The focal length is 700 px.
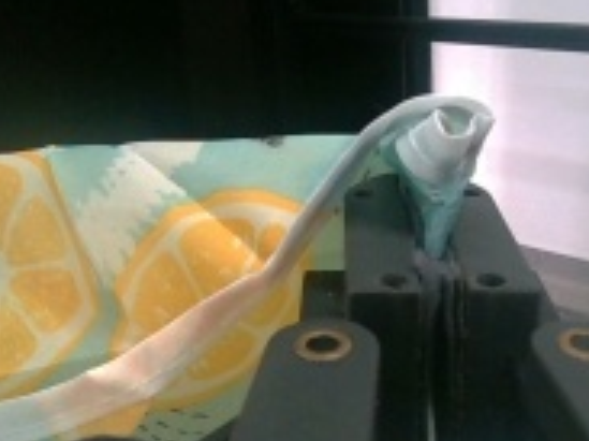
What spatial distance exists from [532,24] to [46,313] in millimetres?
1152

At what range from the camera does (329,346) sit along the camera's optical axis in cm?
7.2

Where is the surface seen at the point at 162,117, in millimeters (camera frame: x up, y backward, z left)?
(227, -1559, 286)

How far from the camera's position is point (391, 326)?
0.259ft

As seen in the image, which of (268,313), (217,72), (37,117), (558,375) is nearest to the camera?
(558,375)

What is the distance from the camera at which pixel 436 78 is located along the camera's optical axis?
192.6 centimetres

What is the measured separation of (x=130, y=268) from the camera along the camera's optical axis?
13.6 cm

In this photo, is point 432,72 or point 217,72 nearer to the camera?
point 217,72

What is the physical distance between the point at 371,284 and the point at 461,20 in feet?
4.14

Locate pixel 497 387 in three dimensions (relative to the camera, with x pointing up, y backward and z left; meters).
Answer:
(-0.019, -0.079, -0.023)

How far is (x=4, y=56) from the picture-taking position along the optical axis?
126.6cm

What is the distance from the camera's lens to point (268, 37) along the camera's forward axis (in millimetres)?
1577

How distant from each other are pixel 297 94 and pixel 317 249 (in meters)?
1.56

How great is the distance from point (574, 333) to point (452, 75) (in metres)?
1.91

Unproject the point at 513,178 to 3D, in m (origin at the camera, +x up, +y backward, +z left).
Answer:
(0.116, -1.887, -0.606)

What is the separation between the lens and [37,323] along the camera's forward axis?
0.14 meters

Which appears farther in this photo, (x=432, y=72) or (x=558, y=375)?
(x=432, y=72)

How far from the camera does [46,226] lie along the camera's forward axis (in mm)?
142

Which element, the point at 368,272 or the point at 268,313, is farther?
the point at 268,313

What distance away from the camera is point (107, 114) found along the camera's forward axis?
1461mm

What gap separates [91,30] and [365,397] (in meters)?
1.43

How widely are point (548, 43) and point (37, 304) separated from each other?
112.6cm

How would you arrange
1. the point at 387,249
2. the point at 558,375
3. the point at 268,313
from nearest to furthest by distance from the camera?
1. the point at 558,375
2. the point at 387,249
3. the point at 268,313
